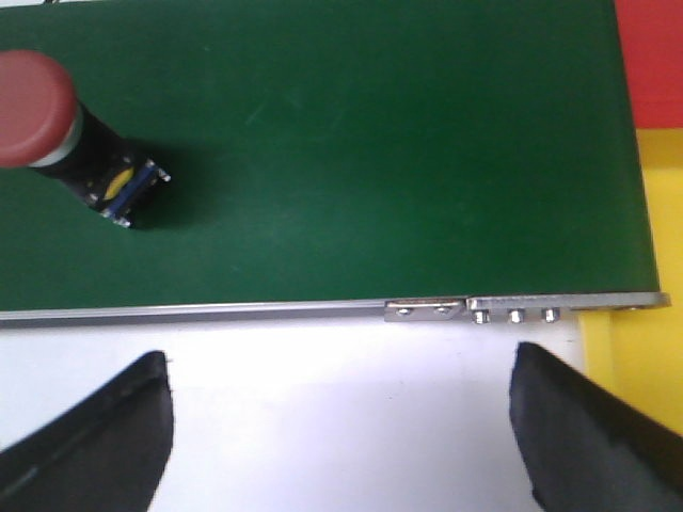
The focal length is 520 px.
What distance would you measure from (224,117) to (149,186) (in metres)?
0.05

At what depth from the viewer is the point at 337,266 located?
0.22 metres

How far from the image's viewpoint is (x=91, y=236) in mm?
230

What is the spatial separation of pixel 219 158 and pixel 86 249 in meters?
0.07

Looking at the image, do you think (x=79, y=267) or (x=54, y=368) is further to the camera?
(x=54, y=368)

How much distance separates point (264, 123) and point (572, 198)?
13.6cm

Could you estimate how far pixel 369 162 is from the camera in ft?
0.75

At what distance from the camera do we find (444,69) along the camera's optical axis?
23.6cm

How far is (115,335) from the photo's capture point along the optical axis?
290 mm

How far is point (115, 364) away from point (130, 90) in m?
0.14

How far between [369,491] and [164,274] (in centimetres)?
14.7

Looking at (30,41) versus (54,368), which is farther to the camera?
(54,368)

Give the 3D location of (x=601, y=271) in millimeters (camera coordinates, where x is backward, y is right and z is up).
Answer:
(-211, 105, -11)

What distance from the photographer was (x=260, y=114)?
238 millimetres

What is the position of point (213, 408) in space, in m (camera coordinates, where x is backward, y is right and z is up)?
(-0.278, -0.065, -0.087)

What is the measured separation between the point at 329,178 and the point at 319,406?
0.400 ft

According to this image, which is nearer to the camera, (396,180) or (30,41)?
(396,180)

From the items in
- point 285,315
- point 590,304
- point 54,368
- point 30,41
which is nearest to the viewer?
point 590,304

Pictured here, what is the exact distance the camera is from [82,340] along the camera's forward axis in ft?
0.95

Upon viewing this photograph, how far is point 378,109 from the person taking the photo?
0.769 ft

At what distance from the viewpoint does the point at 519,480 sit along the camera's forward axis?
26.0 cm

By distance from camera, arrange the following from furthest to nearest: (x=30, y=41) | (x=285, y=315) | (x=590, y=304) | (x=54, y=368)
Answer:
(x=54, y=368), (x=30, y=41), (x=285, y=315), (x=590, y=304)

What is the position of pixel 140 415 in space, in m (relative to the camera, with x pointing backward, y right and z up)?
(-0.099, -0.037, -0.032)
